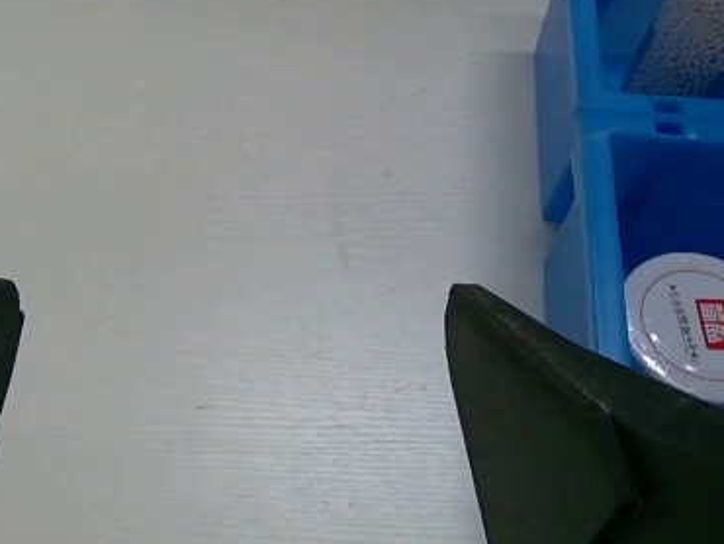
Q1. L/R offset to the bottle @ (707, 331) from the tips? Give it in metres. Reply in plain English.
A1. With respect to the gripper tips, the lateral displacement of the bottle @ (707, 331) is 0.173m right.

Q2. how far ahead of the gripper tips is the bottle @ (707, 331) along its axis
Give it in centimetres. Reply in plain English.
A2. Along where the gripper points, the separation between its tips and the bottle @ (707, 331) is 6.4cm.

